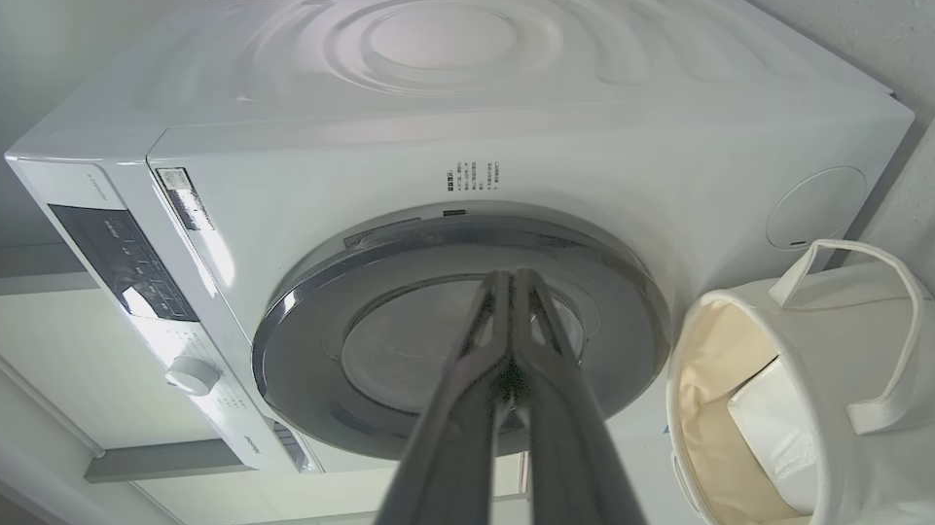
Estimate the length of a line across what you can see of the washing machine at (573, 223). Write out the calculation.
Real size ≈ 82.9 cm
Opposite edges: (69, 243), (856, 212)
Size in pixels = √((856 − 69)² + (243 − 212)²) = 788 px
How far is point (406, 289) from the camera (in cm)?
48.1
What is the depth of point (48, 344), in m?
1.626
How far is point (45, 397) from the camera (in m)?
1.773
